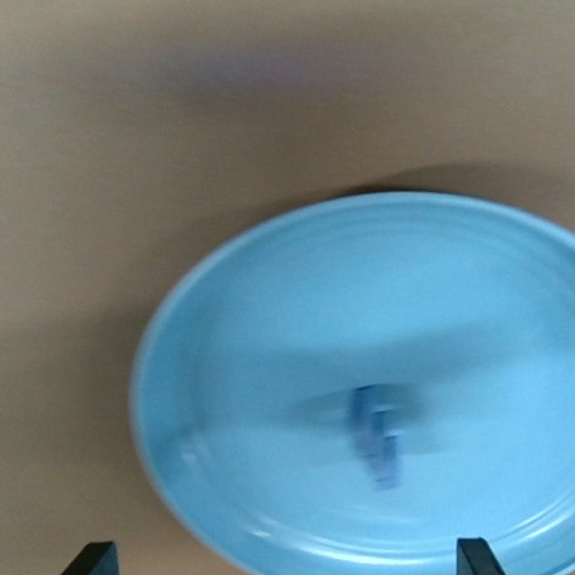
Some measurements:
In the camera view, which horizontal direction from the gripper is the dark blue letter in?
right

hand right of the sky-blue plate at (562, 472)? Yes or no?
no

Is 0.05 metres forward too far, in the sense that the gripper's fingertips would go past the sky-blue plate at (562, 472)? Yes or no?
no

